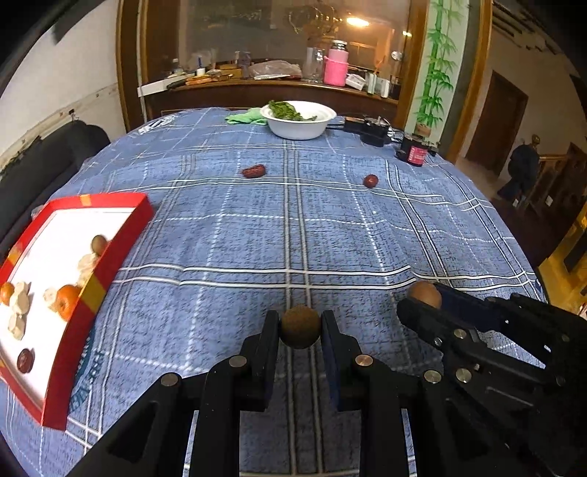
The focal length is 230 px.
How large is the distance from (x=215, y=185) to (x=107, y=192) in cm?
20.4

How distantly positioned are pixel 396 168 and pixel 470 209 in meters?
0.14

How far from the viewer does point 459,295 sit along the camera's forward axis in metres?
0.11

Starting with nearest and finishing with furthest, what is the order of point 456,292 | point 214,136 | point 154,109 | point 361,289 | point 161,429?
1. point 161,429
2. point 456,292
3. point 361,289
4. point 214,136
5. point 154,109

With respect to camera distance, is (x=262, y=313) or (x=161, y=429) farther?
(x=262, y=313)

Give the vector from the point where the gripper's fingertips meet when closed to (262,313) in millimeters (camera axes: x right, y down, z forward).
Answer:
(-23, 4, 30)

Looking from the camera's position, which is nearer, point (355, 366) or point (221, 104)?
point (355, 366)

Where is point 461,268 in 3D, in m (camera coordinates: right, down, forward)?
(0.186, 0.009, 0.203)

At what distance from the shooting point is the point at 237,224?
0.722 ft

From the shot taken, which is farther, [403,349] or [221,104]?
[221,104]

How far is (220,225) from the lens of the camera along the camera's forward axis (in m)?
0.22

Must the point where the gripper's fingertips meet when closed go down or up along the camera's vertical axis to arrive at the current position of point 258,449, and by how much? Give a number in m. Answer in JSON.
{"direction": "down", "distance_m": 0.077}

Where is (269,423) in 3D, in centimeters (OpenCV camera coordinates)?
(-1.5, 9.8, 11.0)

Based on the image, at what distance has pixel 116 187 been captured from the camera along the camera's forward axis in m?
0.27

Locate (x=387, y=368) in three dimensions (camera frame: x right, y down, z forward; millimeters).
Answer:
(34, 39, 71)

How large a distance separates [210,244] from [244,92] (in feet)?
2.54

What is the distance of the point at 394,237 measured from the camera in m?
0.22

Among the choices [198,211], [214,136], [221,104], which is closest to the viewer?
[198,211]

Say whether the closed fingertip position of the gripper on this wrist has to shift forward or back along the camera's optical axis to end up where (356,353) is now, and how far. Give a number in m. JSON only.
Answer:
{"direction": "back", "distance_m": 0.047}

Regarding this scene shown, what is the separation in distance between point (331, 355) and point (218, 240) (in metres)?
0.16

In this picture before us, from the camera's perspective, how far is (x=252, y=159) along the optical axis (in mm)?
305

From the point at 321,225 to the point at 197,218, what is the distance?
0.433ft

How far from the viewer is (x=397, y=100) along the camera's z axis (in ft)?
1.92

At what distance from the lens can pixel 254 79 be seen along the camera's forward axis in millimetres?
628

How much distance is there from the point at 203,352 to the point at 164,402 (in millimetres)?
89

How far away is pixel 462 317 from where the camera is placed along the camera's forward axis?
111 mm

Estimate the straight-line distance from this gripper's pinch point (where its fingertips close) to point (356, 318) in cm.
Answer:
5.8
